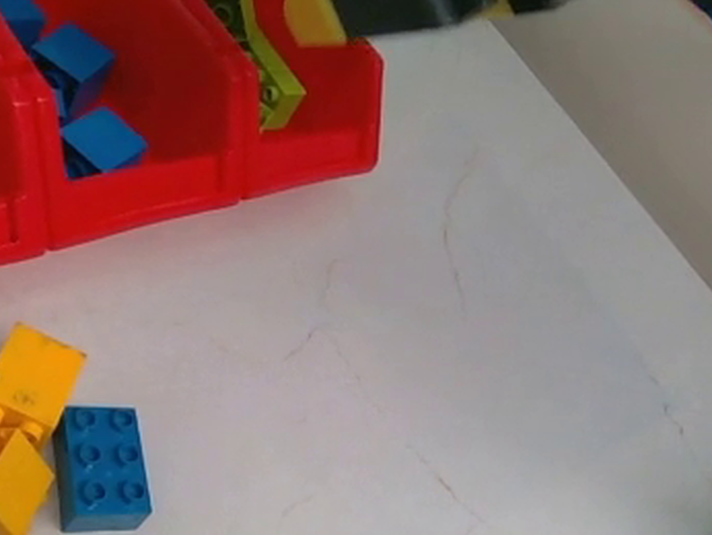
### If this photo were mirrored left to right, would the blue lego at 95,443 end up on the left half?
no

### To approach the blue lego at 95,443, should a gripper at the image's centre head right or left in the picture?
left

